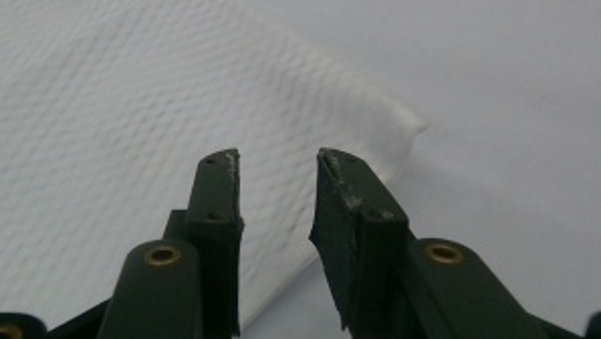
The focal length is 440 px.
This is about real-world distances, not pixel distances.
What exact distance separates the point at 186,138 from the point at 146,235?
0.043 metres

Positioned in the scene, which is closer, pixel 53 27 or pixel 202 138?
pixel 202 138

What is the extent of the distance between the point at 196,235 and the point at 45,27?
19.7 cm

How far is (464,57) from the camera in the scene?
191 mm

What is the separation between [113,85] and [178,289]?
0.154 meters

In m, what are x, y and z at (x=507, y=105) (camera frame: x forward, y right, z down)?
(0.179, 0.079, -0.025)

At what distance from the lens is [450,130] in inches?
6.89

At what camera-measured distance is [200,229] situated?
76 millimetres

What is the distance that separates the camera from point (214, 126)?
17.9 cm

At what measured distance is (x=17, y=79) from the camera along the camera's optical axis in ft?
0.645

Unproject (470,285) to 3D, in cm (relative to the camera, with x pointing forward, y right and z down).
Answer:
(6.7, 2.5, 1.7)

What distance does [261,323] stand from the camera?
0.142 meters

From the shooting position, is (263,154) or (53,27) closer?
(263,154)

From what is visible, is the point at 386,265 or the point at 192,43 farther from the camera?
the point at 192,43

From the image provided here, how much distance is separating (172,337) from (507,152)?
0.149 m

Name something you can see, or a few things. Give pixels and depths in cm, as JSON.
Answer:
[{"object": "bag", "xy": [29, 114], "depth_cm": 18.6}]

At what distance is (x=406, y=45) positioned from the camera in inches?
7.73

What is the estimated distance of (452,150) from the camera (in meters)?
0.170
